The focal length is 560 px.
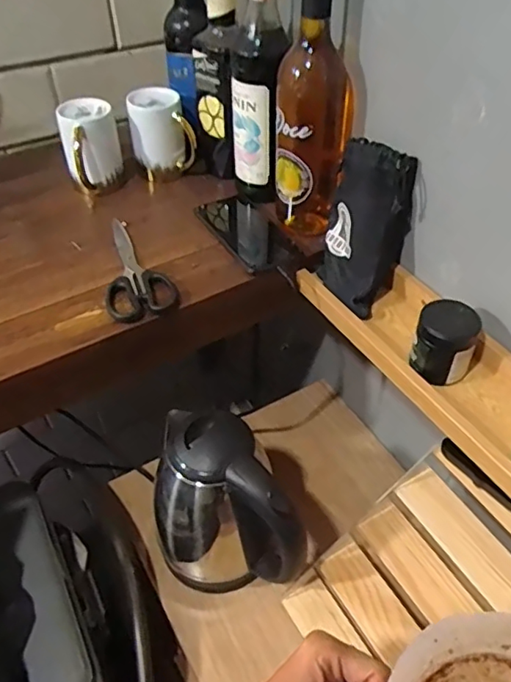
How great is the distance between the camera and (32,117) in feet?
2.69

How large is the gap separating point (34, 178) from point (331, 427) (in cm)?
55.2

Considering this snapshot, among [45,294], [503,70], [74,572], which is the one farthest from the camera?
[74,572]

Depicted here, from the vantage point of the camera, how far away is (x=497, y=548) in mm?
603

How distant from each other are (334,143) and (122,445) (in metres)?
1.00

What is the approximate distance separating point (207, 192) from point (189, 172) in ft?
0.21

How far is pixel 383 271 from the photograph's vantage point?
24.88 inches

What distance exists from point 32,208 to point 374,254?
0.43 meters

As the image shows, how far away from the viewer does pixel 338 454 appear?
842 millimetres

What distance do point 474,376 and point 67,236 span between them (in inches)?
19.50

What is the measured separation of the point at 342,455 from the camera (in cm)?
84.1

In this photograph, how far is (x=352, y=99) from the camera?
61.4cm

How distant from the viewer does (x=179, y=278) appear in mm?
641

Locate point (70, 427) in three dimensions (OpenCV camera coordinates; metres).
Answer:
(-0.394, 0.185, 1.216)

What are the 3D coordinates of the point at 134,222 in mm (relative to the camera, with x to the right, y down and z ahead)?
(-151, -149, 716)

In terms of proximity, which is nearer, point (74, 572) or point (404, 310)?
point (404, 310)

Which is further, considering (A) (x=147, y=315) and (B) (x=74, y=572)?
(B) (x=74, y=572)

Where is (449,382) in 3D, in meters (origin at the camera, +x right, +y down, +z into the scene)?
(0.197, 0.042, 0.559)

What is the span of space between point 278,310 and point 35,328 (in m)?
0.62

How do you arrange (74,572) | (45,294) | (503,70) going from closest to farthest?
(503,70), (45,294), (74,572)

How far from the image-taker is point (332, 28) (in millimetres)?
572

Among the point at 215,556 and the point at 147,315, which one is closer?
the point at 147,315

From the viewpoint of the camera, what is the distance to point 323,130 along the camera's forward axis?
59.3 cm
